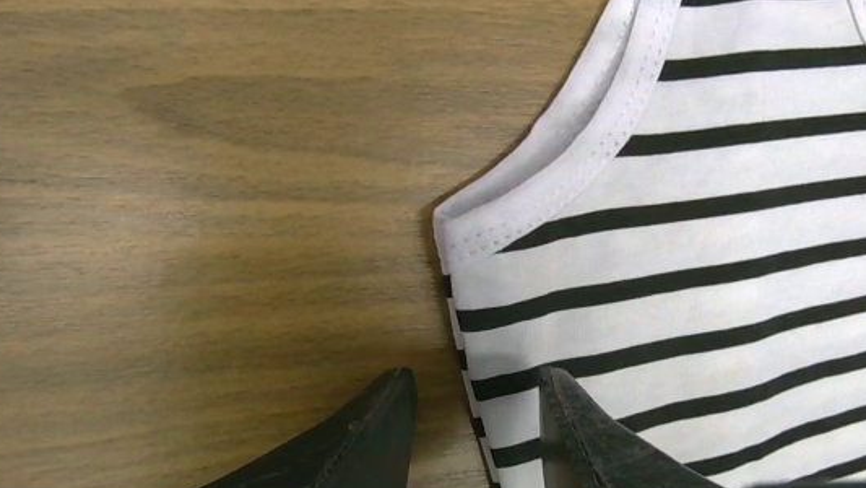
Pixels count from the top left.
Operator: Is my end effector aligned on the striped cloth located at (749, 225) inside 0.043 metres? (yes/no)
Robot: no
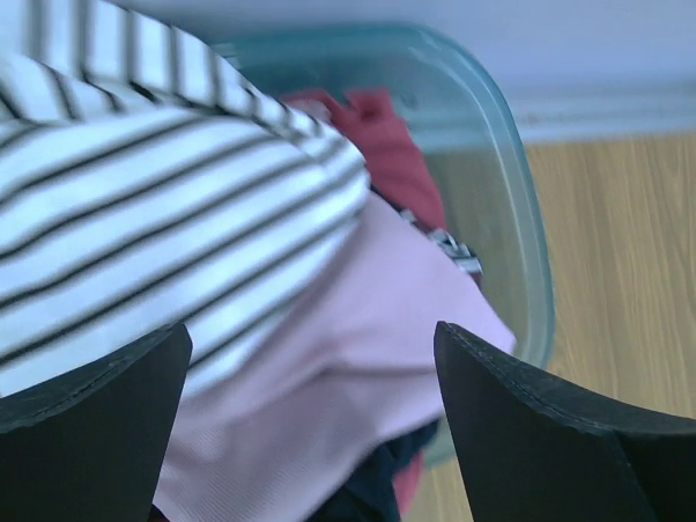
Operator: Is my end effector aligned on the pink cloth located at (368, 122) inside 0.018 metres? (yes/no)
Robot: no
